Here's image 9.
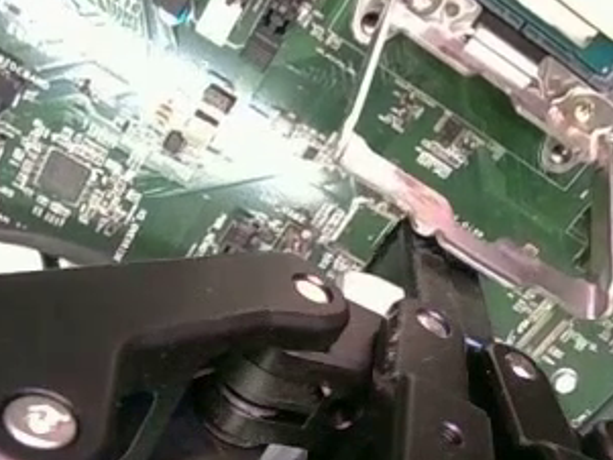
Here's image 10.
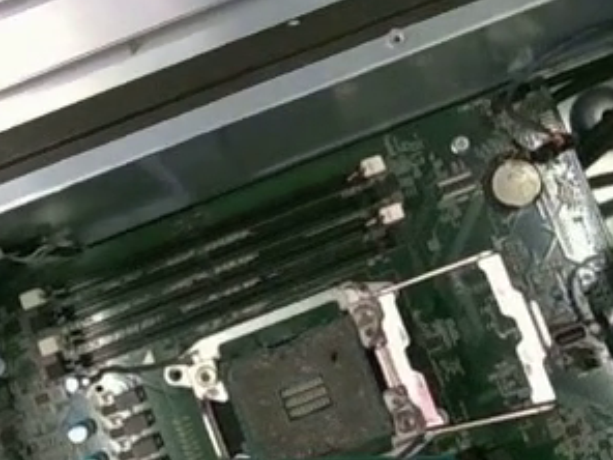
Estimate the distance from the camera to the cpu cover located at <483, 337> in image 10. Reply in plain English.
It's roughly 34.2cm from the lens.
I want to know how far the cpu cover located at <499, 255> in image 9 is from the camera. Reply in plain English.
16.2cm, roughly.
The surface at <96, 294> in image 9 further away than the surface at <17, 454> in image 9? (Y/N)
Y
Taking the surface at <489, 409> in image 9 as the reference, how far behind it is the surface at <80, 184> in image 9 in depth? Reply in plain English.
Approximately 9.9cm.
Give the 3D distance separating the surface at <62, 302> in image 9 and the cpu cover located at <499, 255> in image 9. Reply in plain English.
Best guess: 10.0cm.
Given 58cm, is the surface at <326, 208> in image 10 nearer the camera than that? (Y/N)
Y
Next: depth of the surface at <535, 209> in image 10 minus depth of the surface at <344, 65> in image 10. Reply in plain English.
The surface at <535, 209> in image 10 is 14.7cm farther back.
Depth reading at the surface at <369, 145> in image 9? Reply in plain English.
Estimated at 20.1cm.
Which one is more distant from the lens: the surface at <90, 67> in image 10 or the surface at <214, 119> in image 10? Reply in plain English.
I think the surface at <90, 67> in image 10.
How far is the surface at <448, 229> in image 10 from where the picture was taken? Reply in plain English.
The camera is 34.6cm from the surface at <448, 229> in image 10.
